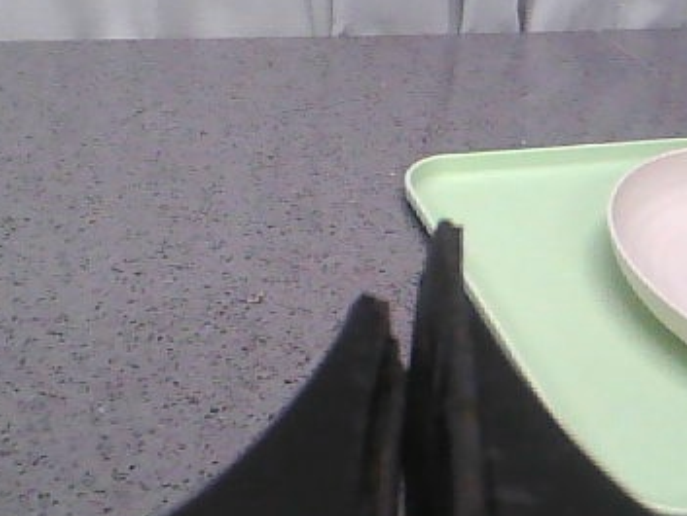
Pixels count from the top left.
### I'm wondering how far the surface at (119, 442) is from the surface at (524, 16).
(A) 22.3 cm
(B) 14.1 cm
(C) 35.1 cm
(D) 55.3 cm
D

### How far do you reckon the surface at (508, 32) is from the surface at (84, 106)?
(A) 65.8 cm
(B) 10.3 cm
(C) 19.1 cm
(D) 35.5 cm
D

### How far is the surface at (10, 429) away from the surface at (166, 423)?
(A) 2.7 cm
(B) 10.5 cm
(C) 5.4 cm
C

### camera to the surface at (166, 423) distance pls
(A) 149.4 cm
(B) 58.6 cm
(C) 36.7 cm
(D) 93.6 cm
C

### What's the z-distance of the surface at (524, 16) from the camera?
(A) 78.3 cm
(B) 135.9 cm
A

